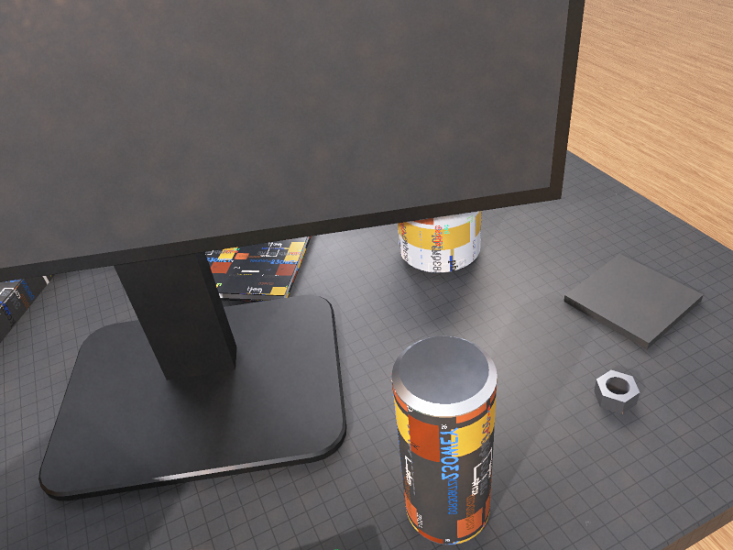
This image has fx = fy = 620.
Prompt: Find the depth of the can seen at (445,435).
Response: 30.7 cm

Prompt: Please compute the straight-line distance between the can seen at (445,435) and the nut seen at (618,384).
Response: 20.6 cm

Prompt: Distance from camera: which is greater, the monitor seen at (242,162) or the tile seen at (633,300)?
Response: the tile

